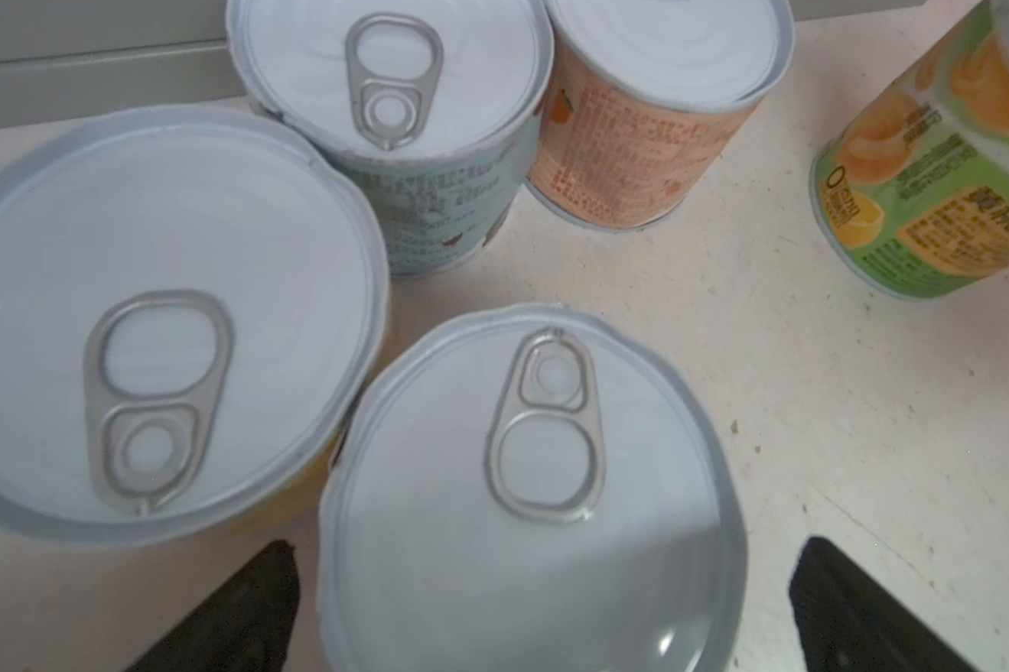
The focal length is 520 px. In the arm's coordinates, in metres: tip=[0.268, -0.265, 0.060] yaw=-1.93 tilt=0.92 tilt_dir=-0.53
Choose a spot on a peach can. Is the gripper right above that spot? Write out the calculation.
Peach can: pixel (660, 70)
Where the gripper would land: (536, 579)
Gap right in the image: about 0.031 m
Gap up in the image: about 0.109 m
Image right, in the arm's axes = (cos(yaw), sin(yaw)) = (cos(-1.93), sin(-1.93)) = (-0.352, -0.936)
Image up, in the arm's axes = (-sin(yaw), cos(yaw)) = (0.936, -0.352)
Move = gap right * image right + gap up * image up = 0.031 * (-0.352, -0.936) + 0.109 * (0.936, -0.352) = (0.091, -0.067) m
Target = tip + move = (0.268, -0.265) + (0.091, -0.067) = (0.359, -0.332) m
Length of the move = sqrt(0.091^2 + (-0.067)^2) = 0.113 m
Lined up (within 0.02 m)? 0.113 >= 0.02, so no
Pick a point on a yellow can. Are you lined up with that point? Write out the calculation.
Yellow can: pixel (144, 323)
Where the gripper would land: (536, 579)
Gap right in the image: about -0.071 m
Gap up in the image: about 0.038 m
Image right, in the arm's axes = (cos(yaw), sin(yaw)) = (cos(-1.93), sin(-1.93)) = (-0.352, -0.936)
Image up, in the arm's axes = (-sin(yaw), cos(yaw)) = (0.936, -0.352)
Move = gap right * image right + gap up * image up = -0.071 * (-0.352, -0.936) + 0.038 * (0.936, -0.352) = (0.061, 0.053) m
Target = tip + move = (0.268, -0.265) + (0.061, 0.053) = (0.329, -0.212) m
Length of the move = sqrt(0.061^2 + 0.053^2) = 0.081 m
Lined up (within 0.02 m)? 0.081 >= 0.02, so no
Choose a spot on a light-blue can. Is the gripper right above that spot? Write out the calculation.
Light-blue can: pixel (388, 70)
Where the gripper would land: (536, 579)
Gap right in the image: about -0.036 m
Gap up in the image: about 0.096 m
Image right, in the arm's axes = (cos(yaw), sin(yaw)) = (cos(-1.93), sin(-1.93)) = (-0.352, -0.936)
Image up, in the arm's axes = (-sin(yaw), cos(yaw)) = (0.936, -0.352)
Move = gap right * image right + gap up * image up = -0.036 * (-0.352, -0.936) + 0.096 * (0.936, -0.352) = (0.103, 0.000) m
Target = tip + move = (0.268, -0.265) + (0.103, 0.000) = (0.371, -0.265) m
Length of the move = sqrt(0.103^2 + 0.000^2) = 0.103 m
Lined up (within 0.02 m)? 0.103 >= 0.02, so no
